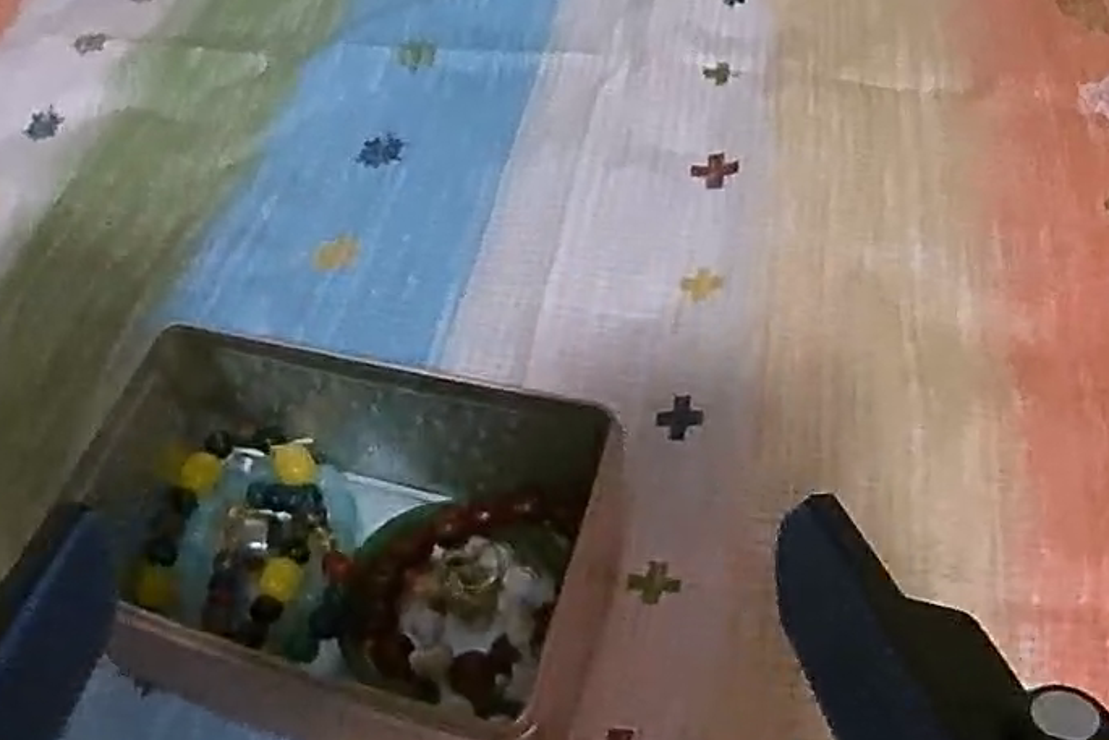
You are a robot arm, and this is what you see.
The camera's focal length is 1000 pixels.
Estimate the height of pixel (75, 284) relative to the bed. 0 millimetres
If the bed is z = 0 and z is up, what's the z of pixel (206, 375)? 39 millimetres
